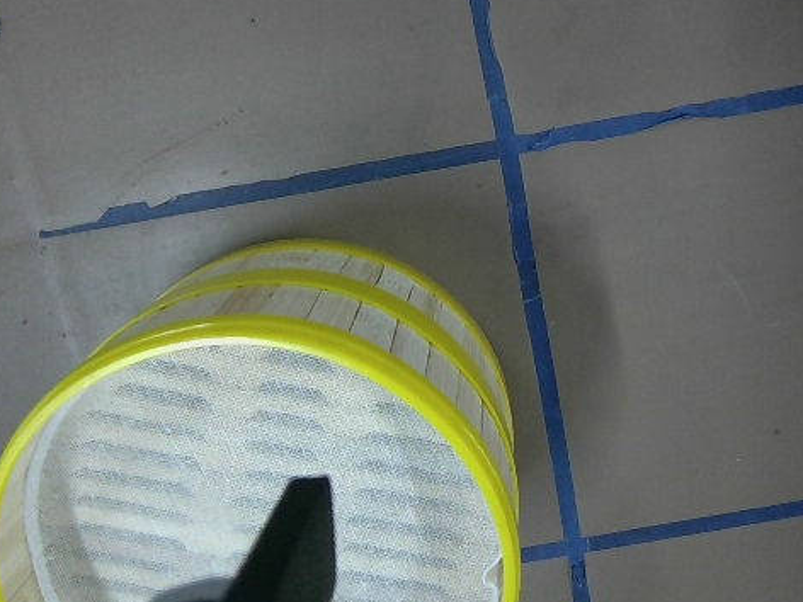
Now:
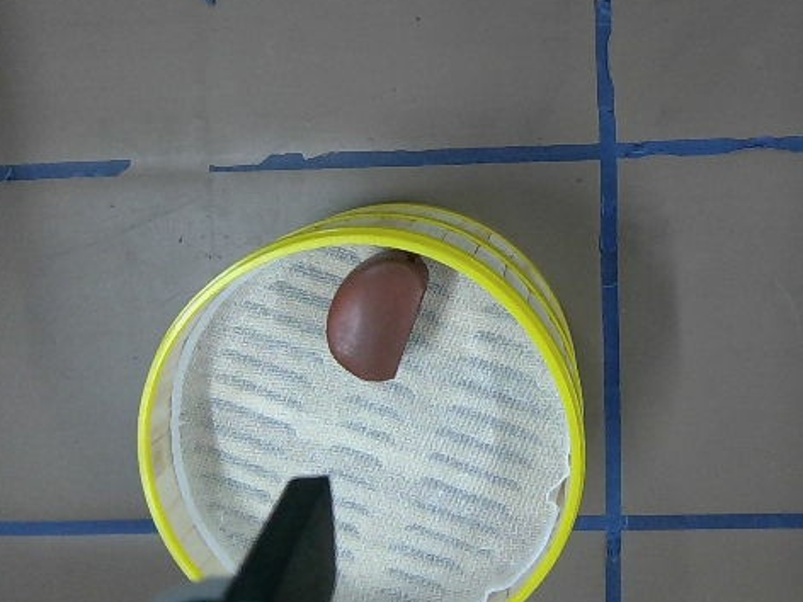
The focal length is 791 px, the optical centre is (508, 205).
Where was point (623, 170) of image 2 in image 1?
[528, 167]
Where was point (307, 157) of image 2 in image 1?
[152, 205]
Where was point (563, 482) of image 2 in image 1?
[499, 562]
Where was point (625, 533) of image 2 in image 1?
[588, 555]
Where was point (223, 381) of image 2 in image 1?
[87, 504]
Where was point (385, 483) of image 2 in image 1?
hidden
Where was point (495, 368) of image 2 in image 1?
[402, 441]
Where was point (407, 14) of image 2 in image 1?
[239, 17]
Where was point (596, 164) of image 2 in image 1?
[495, 164]
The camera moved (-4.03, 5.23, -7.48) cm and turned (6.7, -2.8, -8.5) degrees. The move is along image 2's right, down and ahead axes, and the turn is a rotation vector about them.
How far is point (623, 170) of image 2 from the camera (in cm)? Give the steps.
Same point in image 1: (528, 167)
Lens distortion: small
With the camera's turn undone = (528, 167) rotated by (-6.7, 2.8, 8.5) degrees = (565, 266)
Disparity in y = 266 - 170 = 96 px
Pixels from centre = 266 - 205 = 61 px
Depth = (focal length × move down - pixels from centre × move ahead) / disparity = (791 × 5.23 - 61 × (-7.48)) / 96 = (4136.93 - (-456.28)) / 96 = 4593.21 / 96 = 47.8 cm
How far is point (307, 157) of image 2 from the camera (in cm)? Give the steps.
Same point in image 1: (152, 205)
Lens distortion: small
With the camera's turn undone = (152, 205) rotated by (-6.7, 2.8, 8.5) degrees = (193, 248)
Disparity in x = 193 - 307 = -114 px
Pixels from centre = 193 - 508 = -315 px
Depth = (focal length × move right - pixels from centre × move ahead) / disparity = (791 × (-4.03) - (-315) × (-7.48)) / (-114) = (-3187.73 - 2356.2) / (-114) = -5543.93 / (-114) = 48.6 cm
